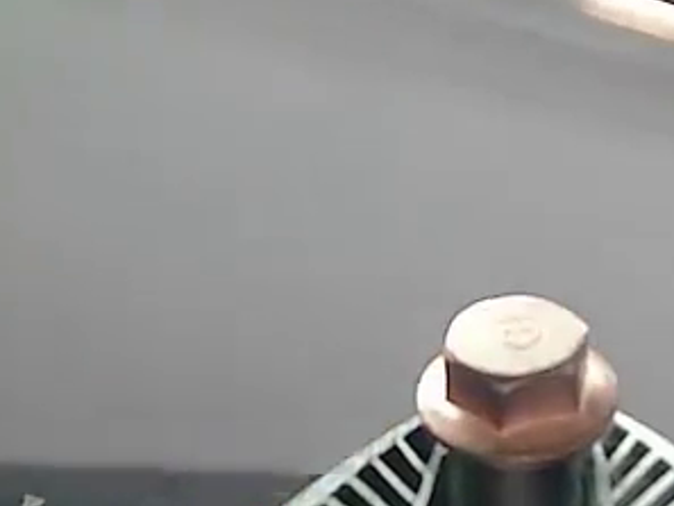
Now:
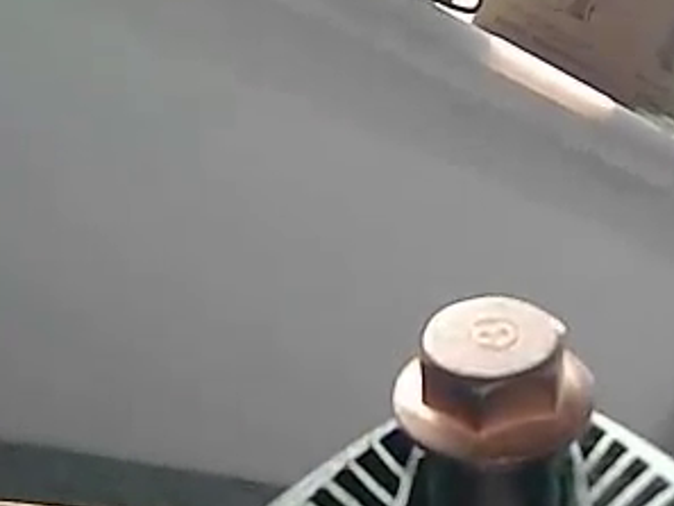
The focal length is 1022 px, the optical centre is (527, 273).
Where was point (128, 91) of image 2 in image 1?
[235, 109]
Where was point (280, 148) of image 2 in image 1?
[391, 138]
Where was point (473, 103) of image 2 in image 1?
[579, 56]
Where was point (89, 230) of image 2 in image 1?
[224, 250]
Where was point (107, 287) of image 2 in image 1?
[251, 302]
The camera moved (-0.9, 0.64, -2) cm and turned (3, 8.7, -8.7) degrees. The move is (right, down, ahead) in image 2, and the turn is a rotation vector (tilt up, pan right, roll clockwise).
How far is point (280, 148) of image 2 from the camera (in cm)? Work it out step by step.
Match in image 1: (391, 138)
Lens distortion: small
Corrected for the turn = (391, 138) rotated by (-3, -8.7, 8.7) degrees = (249, 157)
Shift in x = 249 - 280 = -31 px
Pixels from centre = 249 - 527 = -278 px
Depth = (focal length · move right - pixels from centre · move ahead) / shift = (1022 · (-0.9) - (-278) · (-2)) / (-31) = (-919.8 - 556) / (-31) = -1475.8 / (-31) = 47.6 cm
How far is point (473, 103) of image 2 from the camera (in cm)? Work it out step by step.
Match in image 1: (579, 56)
Lens distortion: small
Corrected for the turn = (579, 56) rotated by (-3, -8.7, 8.7) degrees = (452, 109)
Shift in x = 452 - 473 = -21 px
Pixels from centre = 452 - 527 = -75 px
Depth = (focal length · move right - pixels from centre · move ahead) / shift = (1022 · (-0.9) - (-75) · (-2)) / (-21) = (-919.8 - 150) / (-21) = -1069.8 / (-21) = 50.9 cm
